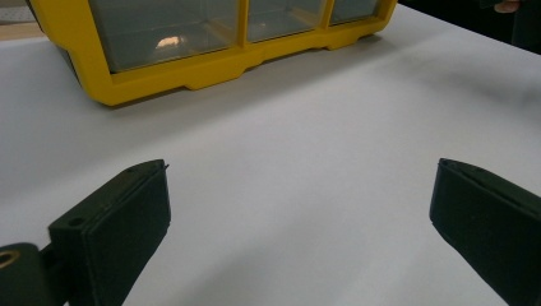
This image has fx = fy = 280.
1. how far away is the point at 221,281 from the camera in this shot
Looks like 13.3 centimetres.
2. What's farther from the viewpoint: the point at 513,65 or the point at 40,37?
the point at 513,65
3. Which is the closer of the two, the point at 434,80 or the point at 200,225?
The point at 200,225 is closer.
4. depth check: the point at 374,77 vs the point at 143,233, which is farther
It would be the point at 374,77.
